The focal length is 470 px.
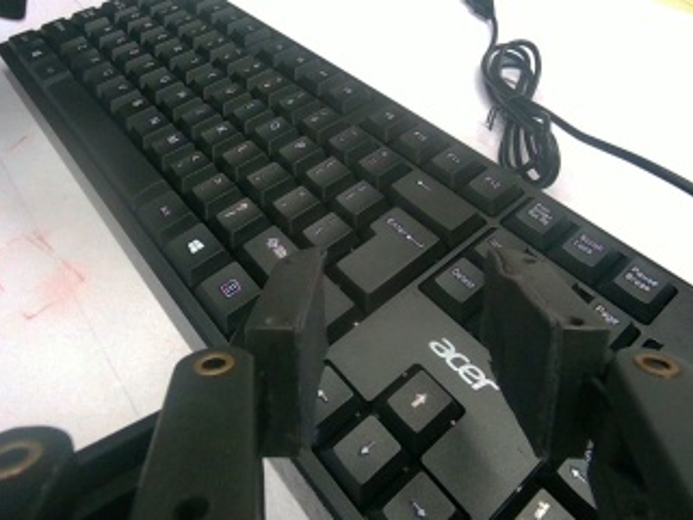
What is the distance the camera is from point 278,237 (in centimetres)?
16.7

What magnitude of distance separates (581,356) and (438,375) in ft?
0.229

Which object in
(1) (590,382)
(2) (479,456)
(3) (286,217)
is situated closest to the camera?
(1) (590,382)

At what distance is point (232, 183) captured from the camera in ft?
0.632

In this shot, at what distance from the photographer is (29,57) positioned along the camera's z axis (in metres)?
0.264

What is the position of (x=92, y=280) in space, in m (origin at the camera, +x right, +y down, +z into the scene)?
(-0.099, 0.008, 0.186)

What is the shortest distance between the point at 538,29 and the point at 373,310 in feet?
0.818

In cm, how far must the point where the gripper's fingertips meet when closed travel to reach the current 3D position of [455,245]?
5.8

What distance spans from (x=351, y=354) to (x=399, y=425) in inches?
1.00

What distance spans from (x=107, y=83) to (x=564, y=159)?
22.7cm

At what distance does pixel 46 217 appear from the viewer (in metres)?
0.209

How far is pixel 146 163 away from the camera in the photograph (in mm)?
198

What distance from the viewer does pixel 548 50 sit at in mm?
280

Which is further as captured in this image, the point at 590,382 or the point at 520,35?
the point at 520,35

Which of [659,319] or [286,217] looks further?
[286,217]

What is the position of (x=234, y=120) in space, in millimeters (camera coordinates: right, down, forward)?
(-50, -63, 214)

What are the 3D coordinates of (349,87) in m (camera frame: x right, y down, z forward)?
(0.002, -0.080, 0.219)

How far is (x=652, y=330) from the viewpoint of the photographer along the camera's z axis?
0.451ft

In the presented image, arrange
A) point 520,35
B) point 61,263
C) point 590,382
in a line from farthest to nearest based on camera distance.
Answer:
point 520,35, point 61,263, point 590,382

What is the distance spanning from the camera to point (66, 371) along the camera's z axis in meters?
0.162

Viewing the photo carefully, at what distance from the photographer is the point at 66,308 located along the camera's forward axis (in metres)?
0.178

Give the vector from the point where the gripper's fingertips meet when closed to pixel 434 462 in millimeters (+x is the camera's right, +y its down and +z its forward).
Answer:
(10, 46, 8)

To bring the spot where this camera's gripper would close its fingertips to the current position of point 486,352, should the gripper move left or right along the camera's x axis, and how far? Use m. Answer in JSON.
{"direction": "right", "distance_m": 0.029}

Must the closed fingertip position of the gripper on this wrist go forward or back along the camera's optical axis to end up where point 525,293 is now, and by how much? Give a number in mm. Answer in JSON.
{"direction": "back", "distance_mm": 33}

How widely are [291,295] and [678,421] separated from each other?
0.057 m

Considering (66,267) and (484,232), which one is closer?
(484,232)

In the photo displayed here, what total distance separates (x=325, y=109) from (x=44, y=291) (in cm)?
13.5
